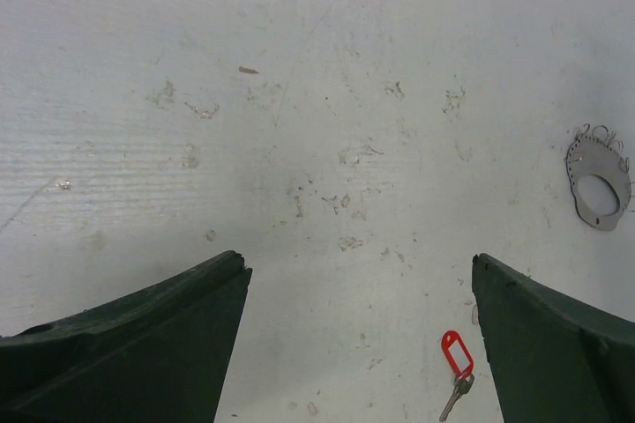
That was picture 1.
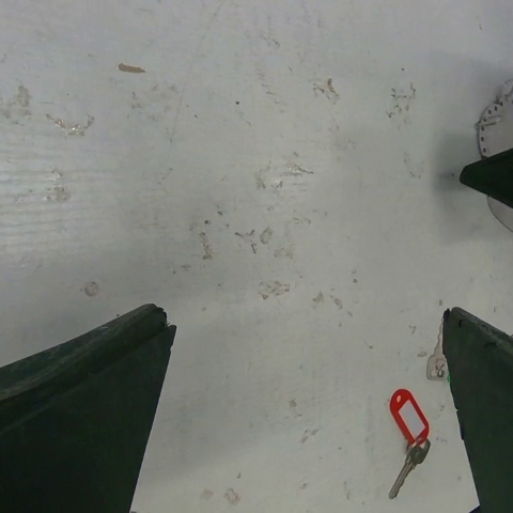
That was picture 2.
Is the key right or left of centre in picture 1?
right

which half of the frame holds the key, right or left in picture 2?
right

